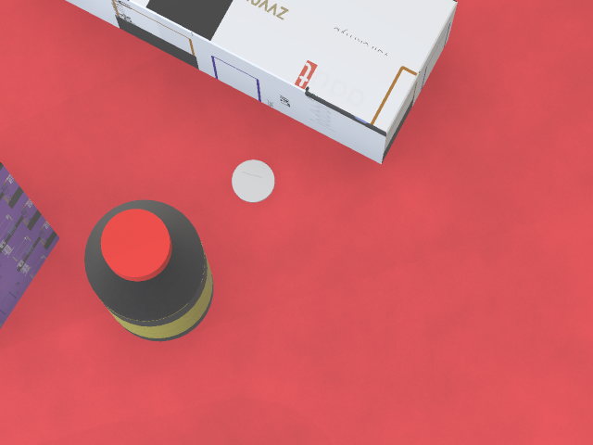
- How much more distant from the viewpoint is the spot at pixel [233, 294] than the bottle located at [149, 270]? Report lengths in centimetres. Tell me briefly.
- About 14.6 cm further away.
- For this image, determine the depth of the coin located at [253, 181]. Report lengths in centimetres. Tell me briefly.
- The camera is 103.9 cm from the coin located at [253, 181].
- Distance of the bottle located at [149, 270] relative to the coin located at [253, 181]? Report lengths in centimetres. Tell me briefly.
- Estimated: 16.4 cm.
